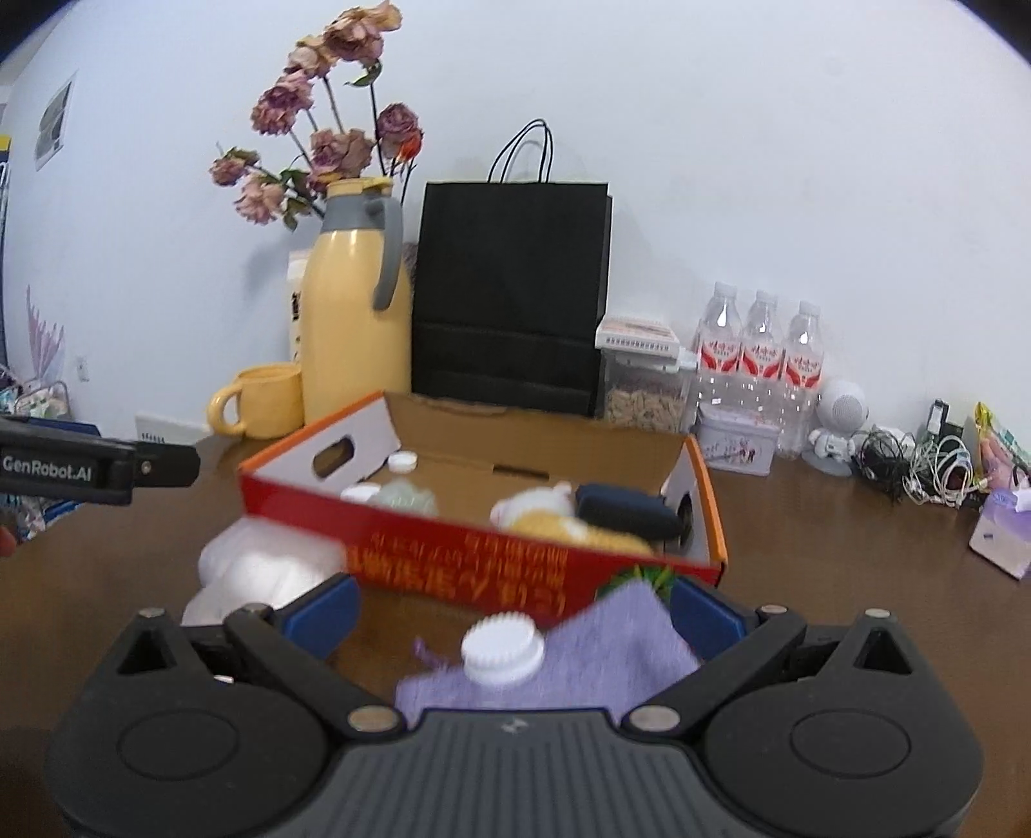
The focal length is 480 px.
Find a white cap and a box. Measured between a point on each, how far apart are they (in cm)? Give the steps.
White cap: pixel (502, 650), depth ≈ 21.4 cm
Box: pixel (481, 455), depth ≈ 50.0 cm
Difference in the image plane ≈ 10.1 cm
Depth difference = 50.0 - 21.4 = 28.6 cm
Straight-line distance = √(difference in the image plane² + depth difference²) = √(10.1² + 28.6²) = 30.3 cm
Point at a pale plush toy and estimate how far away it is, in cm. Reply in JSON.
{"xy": [535, 513], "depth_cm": 30.6}
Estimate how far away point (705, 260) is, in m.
0.59
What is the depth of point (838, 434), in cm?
57.3
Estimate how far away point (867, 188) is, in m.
0.47
